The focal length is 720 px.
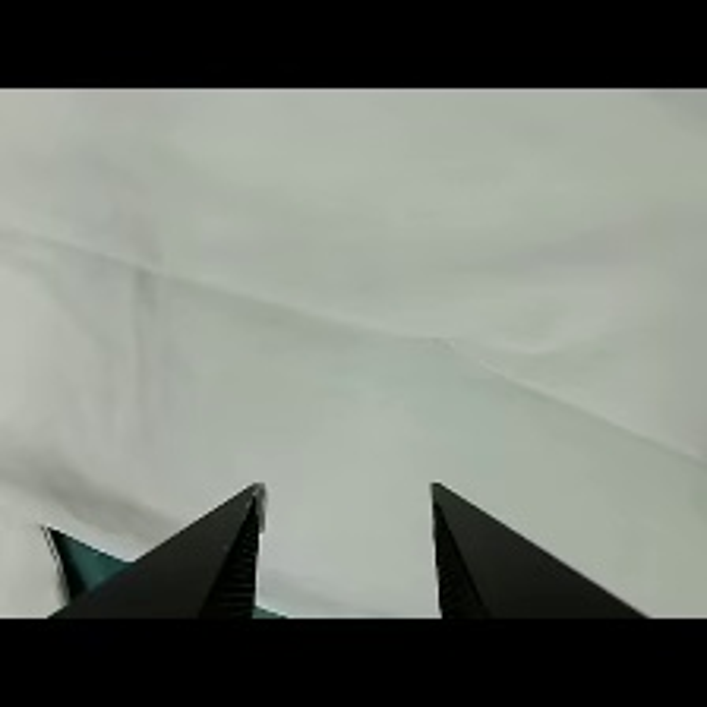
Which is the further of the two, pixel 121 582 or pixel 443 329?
pixel 443 329

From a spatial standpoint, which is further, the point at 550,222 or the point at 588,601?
the point at 550,222

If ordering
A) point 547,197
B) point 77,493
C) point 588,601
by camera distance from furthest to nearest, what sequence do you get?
point 77,493, point 547,197, point 588,601

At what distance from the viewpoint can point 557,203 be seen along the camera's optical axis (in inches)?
12.08

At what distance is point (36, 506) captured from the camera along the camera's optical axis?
436mm

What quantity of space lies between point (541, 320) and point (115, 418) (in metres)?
0.24

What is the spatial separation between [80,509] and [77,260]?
14.5cm

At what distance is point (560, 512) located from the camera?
0.32 meters

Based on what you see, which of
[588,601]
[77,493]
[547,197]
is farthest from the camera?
[77,493]

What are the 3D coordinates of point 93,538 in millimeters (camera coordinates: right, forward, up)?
(-125, 422, -85)

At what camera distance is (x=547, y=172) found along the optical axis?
1.008ft

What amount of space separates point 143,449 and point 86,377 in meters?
0.05

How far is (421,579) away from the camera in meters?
0.35

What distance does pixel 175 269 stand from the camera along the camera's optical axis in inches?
15.12

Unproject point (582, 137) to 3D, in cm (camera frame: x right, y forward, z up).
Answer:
(11.4, 30.0, 10.6)

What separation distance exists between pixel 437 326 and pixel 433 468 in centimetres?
6.7

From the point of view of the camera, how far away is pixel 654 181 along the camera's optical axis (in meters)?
0.29

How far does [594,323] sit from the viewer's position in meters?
0.30

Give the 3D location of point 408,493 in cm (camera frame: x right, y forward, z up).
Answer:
(4.9, 35.0, -4.9)

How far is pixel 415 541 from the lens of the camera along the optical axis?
13.86 inches

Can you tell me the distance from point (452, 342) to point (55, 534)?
0.27 meters

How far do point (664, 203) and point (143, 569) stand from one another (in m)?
0.26

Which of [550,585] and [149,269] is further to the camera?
[149,269]
